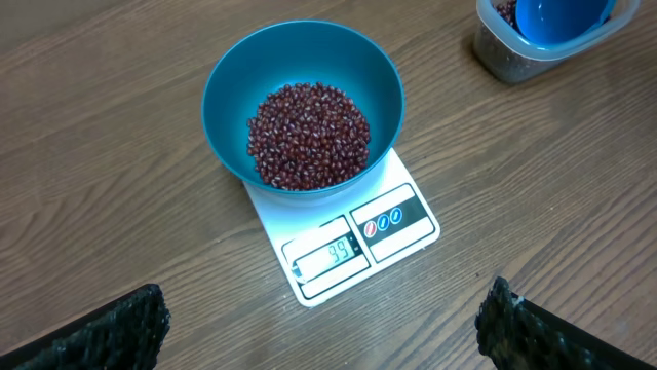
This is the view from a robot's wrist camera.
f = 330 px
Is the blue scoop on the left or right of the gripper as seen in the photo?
For the blue scoop, it's right.
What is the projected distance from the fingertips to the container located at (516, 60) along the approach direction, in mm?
309 mm forward.
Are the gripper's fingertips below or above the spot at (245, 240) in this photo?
In the photo, the gripper's fingertips are below the spot at (245, 240).
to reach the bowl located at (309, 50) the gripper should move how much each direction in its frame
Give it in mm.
Travel 20 mm to the left, 47 mm up and 284 mm forward.
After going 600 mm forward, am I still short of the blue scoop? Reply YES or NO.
NO
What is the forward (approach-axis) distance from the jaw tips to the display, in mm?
Roughly 186 mm.
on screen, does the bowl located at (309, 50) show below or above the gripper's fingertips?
In the shot, the bowl located at (309, 50) is above the gripper's fingertips.
